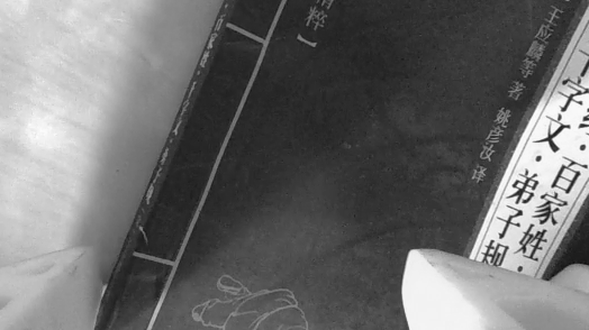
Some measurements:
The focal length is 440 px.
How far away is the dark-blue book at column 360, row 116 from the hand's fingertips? 3.8 cm
